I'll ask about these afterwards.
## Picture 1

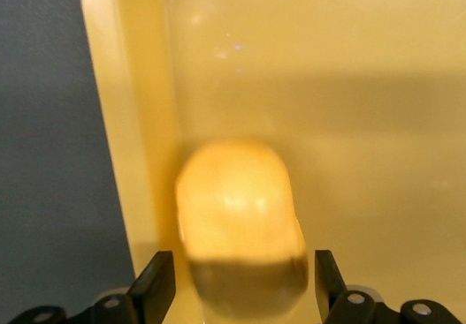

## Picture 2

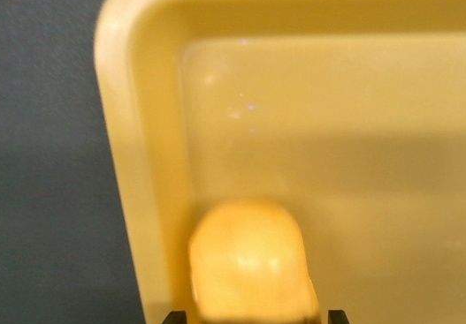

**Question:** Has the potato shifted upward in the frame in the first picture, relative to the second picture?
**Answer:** Yes.

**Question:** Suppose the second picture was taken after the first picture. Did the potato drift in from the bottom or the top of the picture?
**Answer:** The top.

